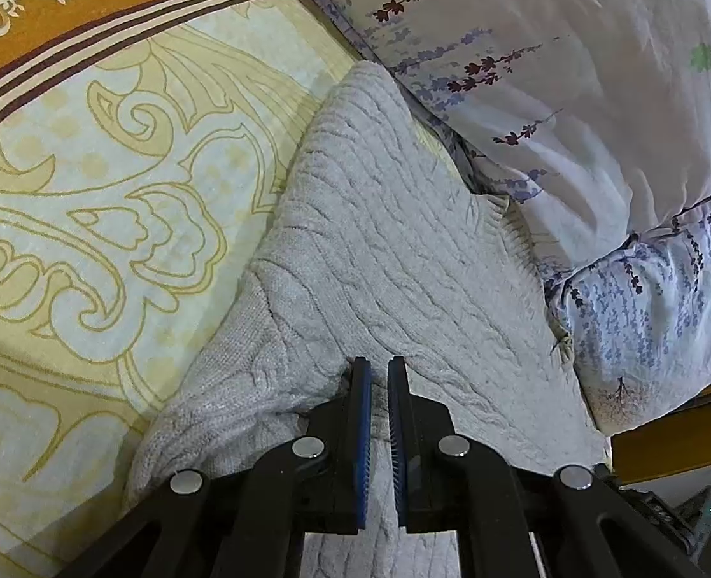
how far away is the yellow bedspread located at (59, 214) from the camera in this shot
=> 7.2 cm
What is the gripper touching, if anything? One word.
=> Sweater
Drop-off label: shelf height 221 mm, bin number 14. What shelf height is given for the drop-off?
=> The shelf height given is 221 mm.
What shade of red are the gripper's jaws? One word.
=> Black
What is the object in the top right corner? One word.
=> Pillow
